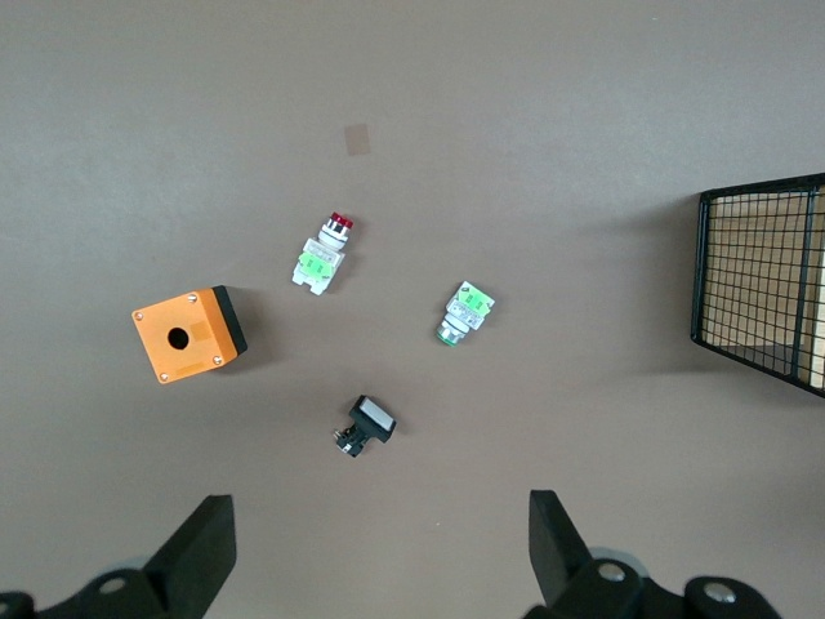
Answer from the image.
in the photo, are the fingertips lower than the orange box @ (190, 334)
Yes.

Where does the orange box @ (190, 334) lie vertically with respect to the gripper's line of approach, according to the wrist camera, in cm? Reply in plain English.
Shift 1.5 cm up to line up.

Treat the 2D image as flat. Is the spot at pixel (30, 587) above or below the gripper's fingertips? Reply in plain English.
In the 2D image, the spot at pixel (30, 587) is below the gripper's fingertips.

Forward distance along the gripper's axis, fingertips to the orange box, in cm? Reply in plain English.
32.0 cm.

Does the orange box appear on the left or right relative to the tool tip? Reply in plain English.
Left, as far as I can tell.

